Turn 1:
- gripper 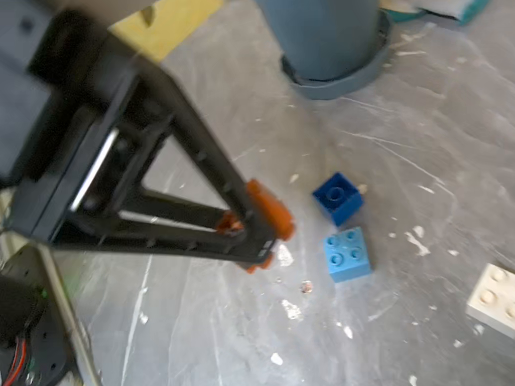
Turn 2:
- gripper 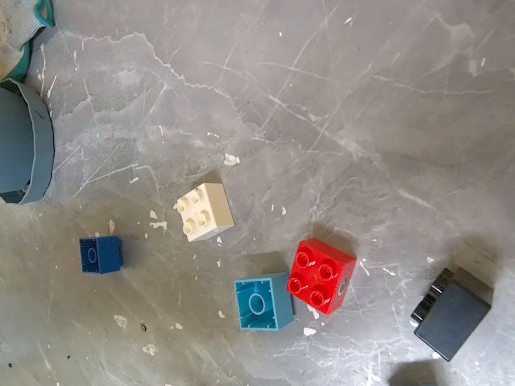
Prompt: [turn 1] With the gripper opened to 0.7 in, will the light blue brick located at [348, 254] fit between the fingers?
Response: No

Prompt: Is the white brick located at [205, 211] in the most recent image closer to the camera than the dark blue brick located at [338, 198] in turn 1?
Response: Yes

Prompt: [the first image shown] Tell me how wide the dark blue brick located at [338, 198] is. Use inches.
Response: 1.3 in

